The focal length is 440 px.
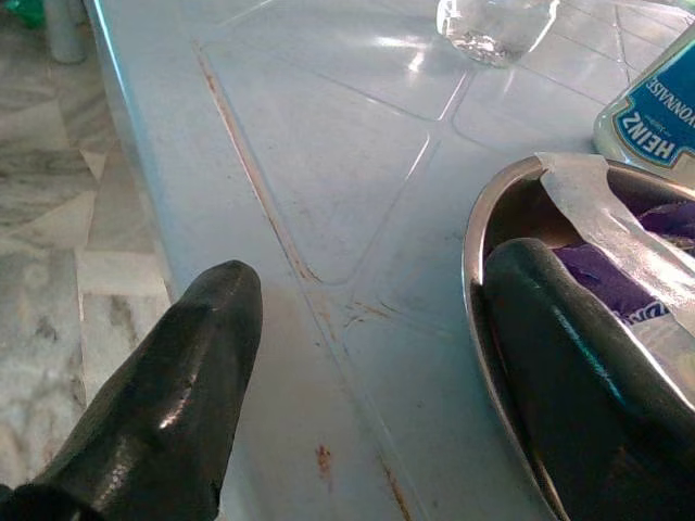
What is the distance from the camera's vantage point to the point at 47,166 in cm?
101.0

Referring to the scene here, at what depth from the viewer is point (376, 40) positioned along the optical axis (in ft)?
0.72

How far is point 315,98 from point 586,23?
0.29 meters

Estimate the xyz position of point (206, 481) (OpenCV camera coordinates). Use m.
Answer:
(-0.021, 0.035, 0.068)

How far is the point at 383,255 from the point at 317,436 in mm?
57

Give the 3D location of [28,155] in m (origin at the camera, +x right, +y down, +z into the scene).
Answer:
(-0.729, -0.231, 1.013)

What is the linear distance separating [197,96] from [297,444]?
119 mm

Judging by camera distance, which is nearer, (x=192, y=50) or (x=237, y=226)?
(x=237, y=226)

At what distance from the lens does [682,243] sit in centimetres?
13.4

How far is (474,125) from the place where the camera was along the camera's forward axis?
199 millimetres

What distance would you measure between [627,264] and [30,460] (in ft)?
2.81

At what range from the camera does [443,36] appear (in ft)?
0.82

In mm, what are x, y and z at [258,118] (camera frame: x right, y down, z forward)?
(-30, -48, 154)

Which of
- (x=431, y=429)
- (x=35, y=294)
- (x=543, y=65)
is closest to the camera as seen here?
(x=431, y=429)

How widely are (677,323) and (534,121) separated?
0.14m

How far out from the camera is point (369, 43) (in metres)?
0.21

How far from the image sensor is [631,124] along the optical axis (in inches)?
8.01

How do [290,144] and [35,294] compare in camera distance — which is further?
[35,294]

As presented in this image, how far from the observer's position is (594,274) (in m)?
0.12

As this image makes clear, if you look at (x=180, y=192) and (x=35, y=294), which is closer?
(x=180, y=192)

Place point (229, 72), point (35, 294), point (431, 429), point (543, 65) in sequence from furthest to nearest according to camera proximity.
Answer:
point (35, 294) > point (543, 65) > point (229, 72) > point (431, 429)

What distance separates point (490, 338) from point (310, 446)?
1.77 inches

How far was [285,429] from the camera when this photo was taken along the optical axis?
0.09 metres
